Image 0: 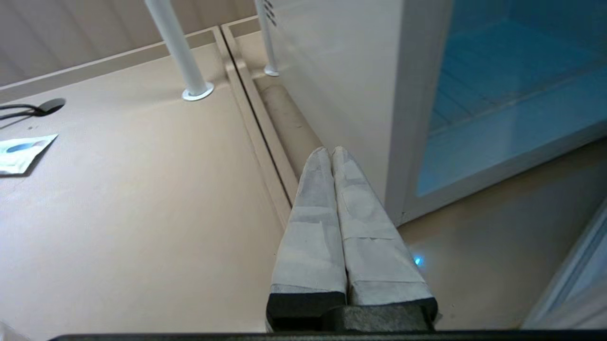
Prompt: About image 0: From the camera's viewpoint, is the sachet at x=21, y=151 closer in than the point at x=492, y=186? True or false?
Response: false

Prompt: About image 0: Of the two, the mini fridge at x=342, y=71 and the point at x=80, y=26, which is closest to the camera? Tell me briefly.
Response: The mini fridge at x=342, y=71, it seems.

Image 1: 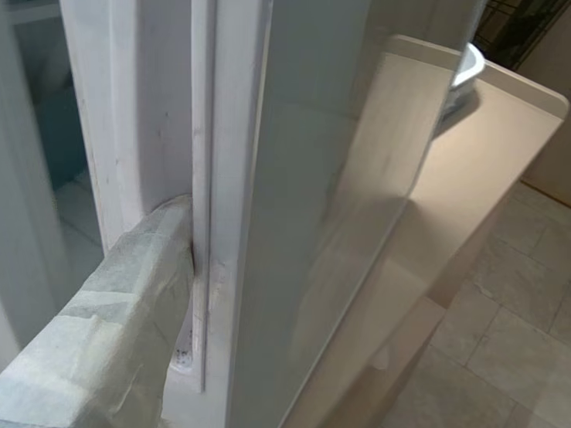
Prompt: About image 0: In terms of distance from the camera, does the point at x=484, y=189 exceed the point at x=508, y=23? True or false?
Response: false

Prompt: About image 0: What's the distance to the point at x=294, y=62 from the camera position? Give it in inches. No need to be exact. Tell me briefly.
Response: 15 in, roughly.

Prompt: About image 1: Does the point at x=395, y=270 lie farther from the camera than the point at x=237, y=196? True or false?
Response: true

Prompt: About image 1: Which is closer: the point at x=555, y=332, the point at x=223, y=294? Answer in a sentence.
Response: The nearer one is the point at x=223, y=294.

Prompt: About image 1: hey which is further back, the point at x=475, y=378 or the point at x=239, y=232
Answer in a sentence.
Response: The point at x=475, y=378, it's more distant.

